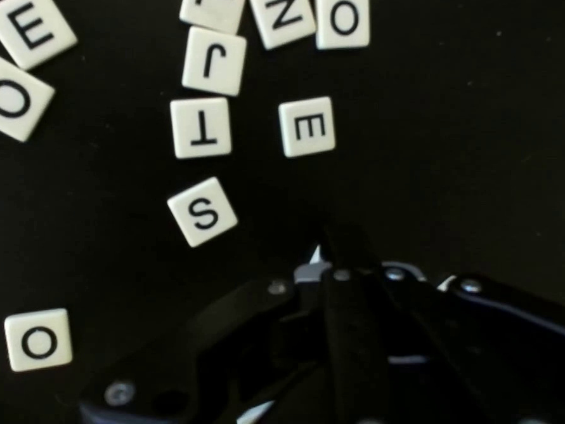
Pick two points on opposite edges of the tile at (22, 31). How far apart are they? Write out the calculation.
Actual size ≈ 1.9 cm
Endpoints: (3, 44), (58, 8)
Size in the image = sqrt((58 - 3)^2 + (44 - 8)^2) = 66 px
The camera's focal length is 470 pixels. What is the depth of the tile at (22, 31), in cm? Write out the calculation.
Depth = focal length * actual size / size in the image = 470 * 1.9 / 66 = 13.5 cm
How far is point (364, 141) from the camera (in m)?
0.173
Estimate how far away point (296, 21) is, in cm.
15.6
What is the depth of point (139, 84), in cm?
14.9
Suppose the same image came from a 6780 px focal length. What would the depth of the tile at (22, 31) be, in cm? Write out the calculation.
Depth = focal length * actual size / size in the image = 6780 * 1.9 / 66 = 195.2 cm
